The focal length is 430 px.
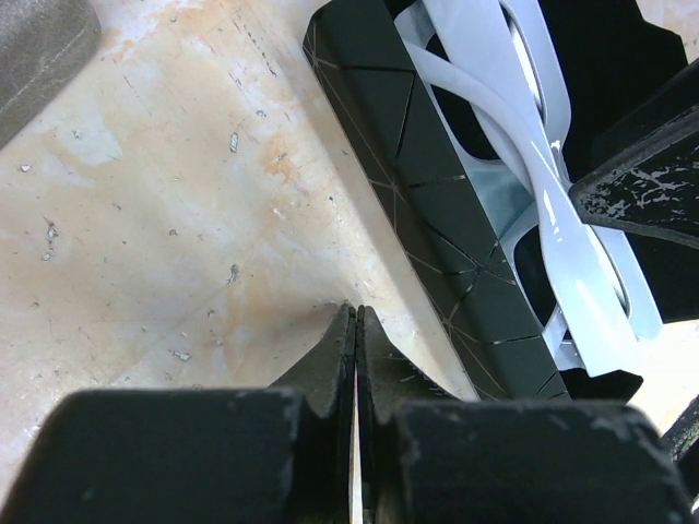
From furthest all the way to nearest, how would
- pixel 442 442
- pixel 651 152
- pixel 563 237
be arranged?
1. pixel 563 237
2. pixel 651 152
3. pixel 442 442

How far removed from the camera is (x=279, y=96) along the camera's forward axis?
0.461 feet

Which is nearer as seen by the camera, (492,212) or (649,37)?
(492,212)

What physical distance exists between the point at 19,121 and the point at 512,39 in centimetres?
14.7

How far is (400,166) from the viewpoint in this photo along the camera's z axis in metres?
0.126

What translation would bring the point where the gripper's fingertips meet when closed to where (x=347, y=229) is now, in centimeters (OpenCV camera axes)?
(-0.3, -3.1, 0.2)

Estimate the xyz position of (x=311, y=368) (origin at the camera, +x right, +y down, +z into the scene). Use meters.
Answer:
(-0.009, 0.023, 0.091)

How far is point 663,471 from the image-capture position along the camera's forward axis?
0.030m

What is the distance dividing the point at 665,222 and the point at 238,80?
13.4cm

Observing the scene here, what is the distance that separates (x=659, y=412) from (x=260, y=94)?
0.735 ft

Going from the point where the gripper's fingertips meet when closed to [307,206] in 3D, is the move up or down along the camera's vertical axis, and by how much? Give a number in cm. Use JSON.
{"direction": "up", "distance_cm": 3.8}

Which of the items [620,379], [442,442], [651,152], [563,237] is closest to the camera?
[442,442]

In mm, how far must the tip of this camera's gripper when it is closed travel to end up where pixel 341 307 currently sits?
8

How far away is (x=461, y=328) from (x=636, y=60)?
0.459ft

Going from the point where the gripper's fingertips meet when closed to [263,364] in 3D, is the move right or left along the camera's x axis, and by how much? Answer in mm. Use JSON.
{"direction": "left", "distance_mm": 32}

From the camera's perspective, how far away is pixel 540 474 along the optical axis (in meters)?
0.030

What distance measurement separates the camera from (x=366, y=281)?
0.506 feet

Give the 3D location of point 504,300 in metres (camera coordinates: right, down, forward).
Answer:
(0.047, 0.012, 0.135)

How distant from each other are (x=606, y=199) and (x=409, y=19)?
81mm

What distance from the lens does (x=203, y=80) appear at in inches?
5.27

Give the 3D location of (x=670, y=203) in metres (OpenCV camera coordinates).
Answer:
(0.085, -0.016, 0.114)

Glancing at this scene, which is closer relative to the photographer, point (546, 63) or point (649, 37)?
point (546, 63)

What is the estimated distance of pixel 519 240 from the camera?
0.146 m

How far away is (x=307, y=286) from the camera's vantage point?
0.148 meters

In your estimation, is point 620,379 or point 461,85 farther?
point 620,379

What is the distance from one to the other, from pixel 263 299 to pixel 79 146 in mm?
72

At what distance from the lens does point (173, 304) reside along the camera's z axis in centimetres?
13.7
